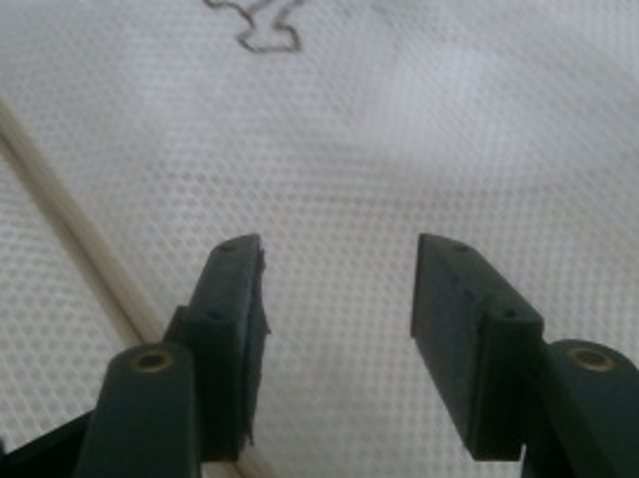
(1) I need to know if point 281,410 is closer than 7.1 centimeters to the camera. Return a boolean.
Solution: false
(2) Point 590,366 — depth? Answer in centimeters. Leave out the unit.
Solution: 6.7
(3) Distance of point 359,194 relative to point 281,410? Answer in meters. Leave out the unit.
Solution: 0.081
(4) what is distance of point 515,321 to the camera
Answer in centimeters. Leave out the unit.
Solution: 7.2
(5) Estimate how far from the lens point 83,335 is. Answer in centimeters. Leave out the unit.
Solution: 15.6
